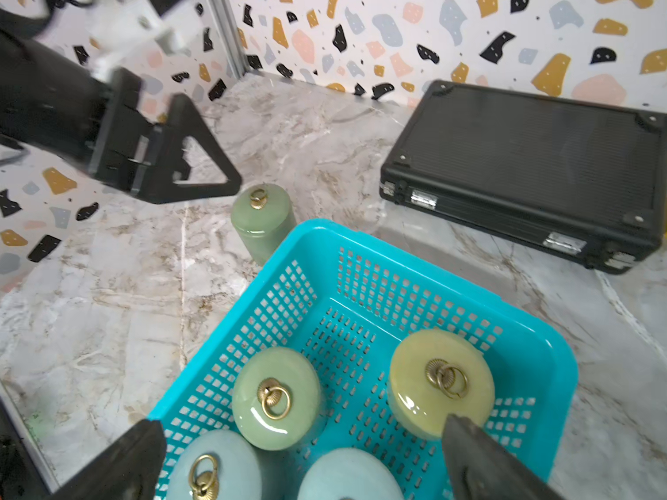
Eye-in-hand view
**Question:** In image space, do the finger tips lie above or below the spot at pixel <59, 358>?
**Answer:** In the picture, the finger tips are below the spot at pixel <59, 358>.

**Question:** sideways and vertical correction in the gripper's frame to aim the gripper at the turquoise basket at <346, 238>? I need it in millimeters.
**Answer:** Shift 40 mm to the right and 29 mm down.

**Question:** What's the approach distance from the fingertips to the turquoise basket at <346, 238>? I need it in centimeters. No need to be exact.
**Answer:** The turquoise basket at <346, 238>: 23 cm.

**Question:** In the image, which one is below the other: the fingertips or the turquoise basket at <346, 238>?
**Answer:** In the image, the fingertips are below the turquoise basket at <346, 238>.

